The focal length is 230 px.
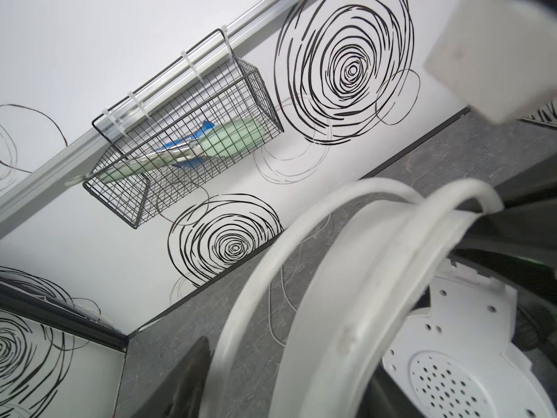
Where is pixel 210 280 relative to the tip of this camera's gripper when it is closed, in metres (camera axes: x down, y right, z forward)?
(0.147, -0.204, 0.599)

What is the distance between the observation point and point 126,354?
2.091 feet

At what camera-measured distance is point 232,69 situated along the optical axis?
0.417m

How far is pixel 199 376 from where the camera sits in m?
0.085

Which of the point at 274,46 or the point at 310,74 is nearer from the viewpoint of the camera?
the point at 274,46

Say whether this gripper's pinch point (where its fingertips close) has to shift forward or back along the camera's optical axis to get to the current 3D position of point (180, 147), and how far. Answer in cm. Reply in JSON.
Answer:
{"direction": "forward", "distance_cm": 24.5}

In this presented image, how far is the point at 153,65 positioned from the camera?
0.404 m

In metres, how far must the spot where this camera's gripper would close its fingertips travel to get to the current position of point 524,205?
0.113

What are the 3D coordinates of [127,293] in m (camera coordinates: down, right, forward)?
(0.221, -0.423, 0.646)

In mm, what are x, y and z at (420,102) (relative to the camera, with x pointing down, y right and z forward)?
(-252, 360, 598)

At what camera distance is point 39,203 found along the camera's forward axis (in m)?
0.467

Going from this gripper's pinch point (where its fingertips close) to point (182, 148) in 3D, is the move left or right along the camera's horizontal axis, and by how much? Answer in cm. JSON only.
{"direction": "left", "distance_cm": 12.8}

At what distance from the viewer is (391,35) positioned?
496 mm

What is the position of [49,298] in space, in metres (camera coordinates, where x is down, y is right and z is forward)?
(0.214, -0.584, 0.588)

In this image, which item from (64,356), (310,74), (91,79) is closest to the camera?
(91,79)

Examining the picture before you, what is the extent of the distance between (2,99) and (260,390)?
24.56 inches

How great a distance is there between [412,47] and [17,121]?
30.42 inches

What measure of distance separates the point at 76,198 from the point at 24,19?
11.15 inches

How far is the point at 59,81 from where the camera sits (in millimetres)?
380

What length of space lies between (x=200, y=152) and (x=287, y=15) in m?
0.302

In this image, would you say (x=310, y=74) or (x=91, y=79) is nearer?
(x=91, y=79)

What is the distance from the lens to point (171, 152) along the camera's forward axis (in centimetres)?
31.1

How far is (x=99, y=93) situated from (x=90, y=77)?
0.024 m

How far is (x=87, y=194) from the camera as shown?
0.487m

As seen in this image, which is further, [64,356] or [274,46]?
[64,356]

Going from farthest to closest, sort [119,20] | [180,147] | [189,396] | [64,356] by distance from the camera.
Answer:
1. [64,356]
2. [119,20]
3. [180,147]
4. [189,396]

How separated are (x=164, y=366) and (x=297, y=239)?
62.8cm
